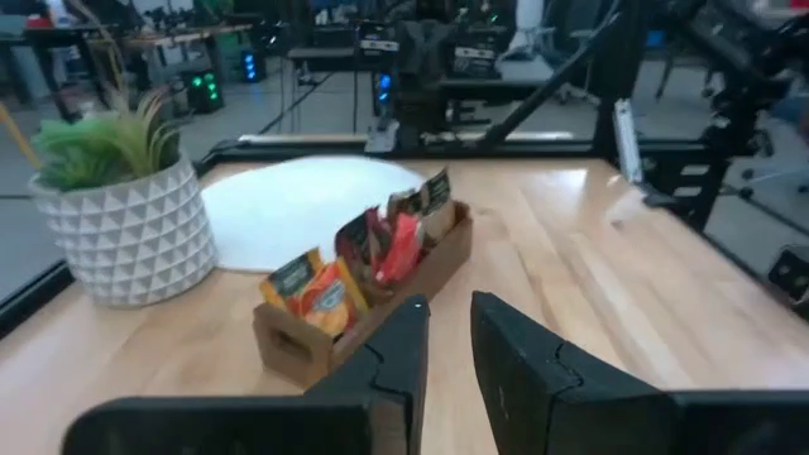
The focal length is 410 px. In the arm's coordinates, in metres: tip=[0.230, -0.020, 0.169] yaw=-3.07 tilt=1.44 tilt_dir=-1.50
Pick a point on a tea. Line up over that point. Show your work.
Tea: pixel (378, 247)
Spot straight below the gripper: below the image
Error right in the image ~ -0.035 m
Error up in the image ~ 0.220 m
Image right, in the arm's axes = (cos(yaw), sin(yaw)) = (cos(-3.07), sin(-3.07)) = (-0.997, -0.072)
Image up, in the arm's axes = (-sin(yaw), cos(yaw)) = (0.072, -0.997)
Move = error right * image right + error up * image up = -0.035 * (-0.997, -0.072) + 0.220 * (0.072, -0.997) = (0.051, -0.217) m
Goal = tip + move = (0.230, -0.020) + (0.051, -0.217) = (0.281, -0.237) m
Distance to move = sqrt(0.051**2 + (-0.217)**2) = 0.223 m
Lined up to begin with (within 0.02 m)? 0.223 >= 0.02, so no
